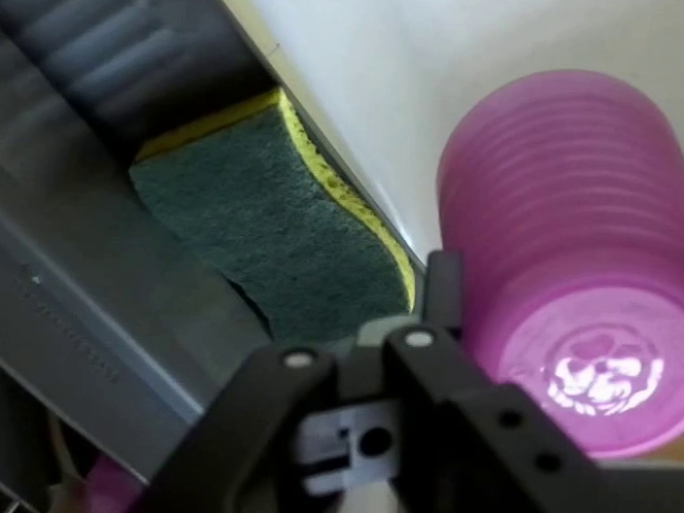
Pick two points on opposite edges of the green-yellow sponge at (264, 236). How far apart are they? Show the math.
Actual span ≈ 6.8 cm
Edge pixels: (220, 271), (341, 177)
Span in pixels = √((341 − 220)² + (271 − 177)²) = 153 px
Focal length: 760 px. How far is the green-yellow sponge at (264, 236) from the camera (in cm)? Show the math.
Distance from the camera = focal length × actual span / span in pixels = 760 × 6.8 / 153 = 33.8 cm
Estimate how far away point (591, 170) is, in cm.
16.3
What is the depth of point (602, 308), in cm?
14.5
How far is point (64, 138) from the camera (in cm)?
27.8
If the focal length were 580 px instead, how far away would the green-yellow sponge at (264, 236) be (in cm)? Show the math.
Distance from the camera = focal length × actual span / span in pixels = 580 × 6.8 / 153 = 25.8 cm
